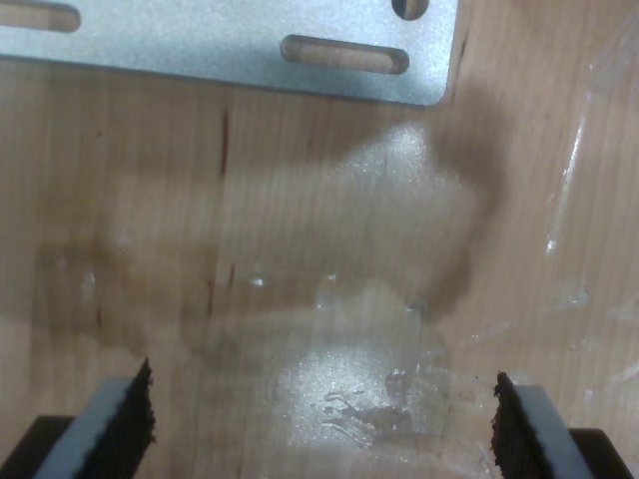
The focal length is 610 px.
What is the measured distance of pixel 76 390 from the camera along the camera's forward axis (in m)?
0.16

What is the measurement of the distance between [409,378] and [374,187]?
5.5 cm

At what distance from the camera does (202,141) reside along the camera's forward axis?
0.15 meters

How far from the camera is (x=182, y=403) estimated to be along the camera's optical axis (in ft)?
0.55

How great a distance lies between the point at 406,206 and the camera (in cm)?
16.2

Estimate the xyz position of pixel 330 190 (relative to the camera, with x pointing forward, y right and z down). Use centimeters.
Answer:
(16.0, 0.1, -1.2)

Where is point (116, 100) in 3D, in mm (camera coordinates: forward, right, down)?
(151, -52, -34)

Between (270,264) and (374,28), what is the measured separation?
0.07 meters

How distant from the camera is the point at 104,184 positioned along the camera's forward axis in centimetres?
15.5

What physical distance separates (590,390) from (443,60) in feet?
0.34

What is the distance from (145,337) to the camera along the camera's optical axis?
0.16m

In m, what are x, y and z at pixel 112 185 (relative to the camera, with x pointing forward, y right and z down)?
(0.155, -0.054, -0.013)

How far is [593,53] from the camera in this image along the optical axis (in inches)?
6.27

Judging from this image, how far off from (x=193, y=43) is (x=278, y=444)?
110 millimetres

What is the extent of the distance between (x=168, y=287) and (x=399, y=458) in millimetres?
82

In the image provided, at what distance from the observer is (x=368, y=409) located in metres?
0.17

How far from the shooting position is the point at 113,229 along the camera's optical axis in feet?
0.52

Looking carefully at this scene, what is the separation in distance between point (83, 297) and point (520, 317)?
119 mm

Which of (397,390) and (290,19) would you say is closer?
(290,19)
